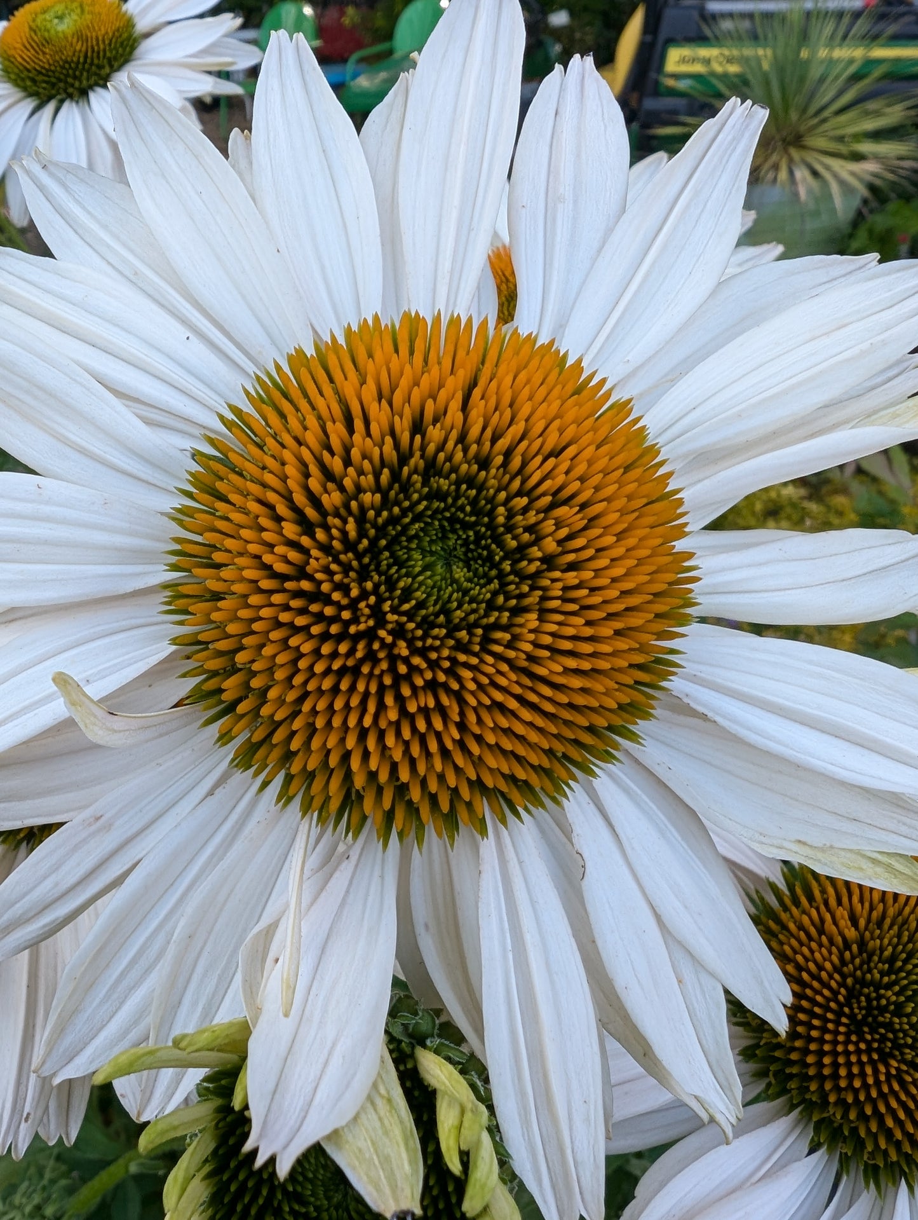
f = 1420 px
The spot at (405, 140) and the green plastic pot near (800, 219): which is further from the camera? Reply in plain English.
Between the spot at (405, 140) and the green plastic pot near (800, 219), the more distant from the lens is the green plastic pot near (800, 219).
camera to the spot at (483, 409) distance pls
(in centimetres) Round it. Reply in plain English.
Looking through the camera, the spot at (483, 409) is about 147 cm away.
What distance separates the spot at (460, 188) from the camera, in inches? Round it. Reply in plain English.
The depth of the spot at (460, 188) is 61 in.
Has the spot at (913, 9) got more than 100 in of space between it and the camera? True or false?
true
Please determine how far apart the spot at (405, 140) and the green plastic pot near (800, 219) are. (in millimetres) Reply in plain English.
The Euclidean distance from the spot at (405, 140) to the green plastic pot near (800, 219) measures 2337 mm.
